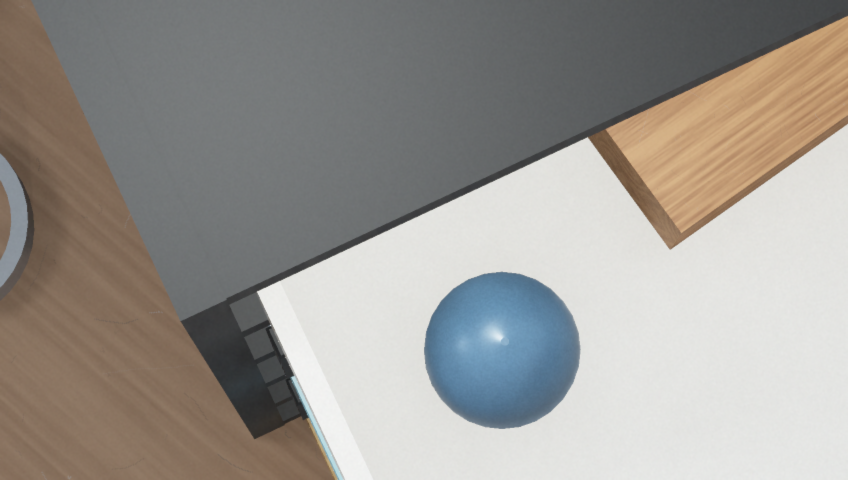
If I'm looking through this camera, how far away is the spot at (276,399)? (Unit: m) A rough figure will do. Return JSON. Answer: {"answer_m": 1.2}
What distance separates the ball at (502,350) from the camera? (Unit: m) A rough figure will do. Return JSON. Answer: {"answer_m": 0.9}
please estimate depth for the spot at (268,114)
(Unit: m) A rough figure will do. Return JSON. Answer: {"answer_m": 0.9}
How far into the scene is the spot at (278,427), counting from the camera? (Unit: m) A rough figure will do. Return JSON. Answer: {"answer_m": 1.3}
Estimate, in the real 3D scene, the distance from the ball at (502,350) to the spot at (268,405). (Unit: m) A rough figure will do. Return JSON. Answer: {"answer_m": 0.3}
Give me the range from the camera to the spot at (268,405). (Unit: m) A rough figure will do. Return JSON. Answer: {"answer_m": 1.2}
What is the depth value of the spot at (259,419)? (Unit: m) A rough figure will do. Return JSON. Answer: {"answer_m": 1.3}
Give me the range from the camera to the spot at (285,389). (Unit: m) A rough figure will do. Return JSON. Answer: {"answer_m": 1.2}
